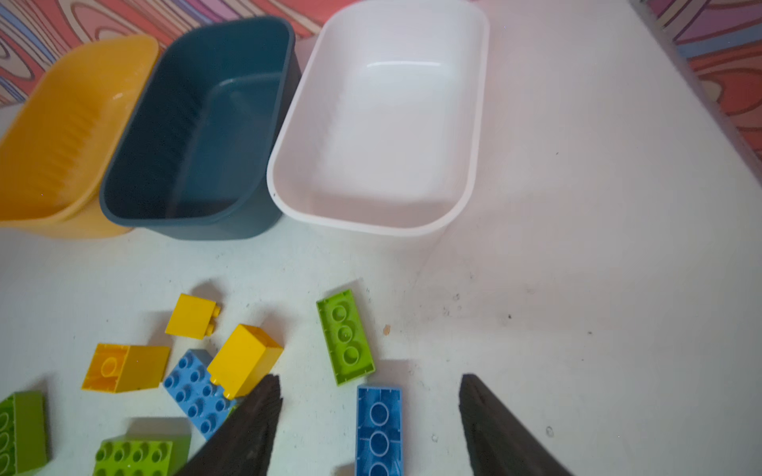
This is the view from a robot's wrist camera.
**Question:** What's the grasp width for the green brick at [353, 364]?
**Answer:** About 1.2 in across.

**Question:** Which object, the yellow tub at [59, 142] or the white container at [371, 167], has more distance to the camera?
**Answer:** It's the yellow tub.

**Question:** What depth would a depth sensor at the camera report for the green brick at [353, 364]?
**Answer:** The green brick at [353, 364] sits about 8.1 in away.

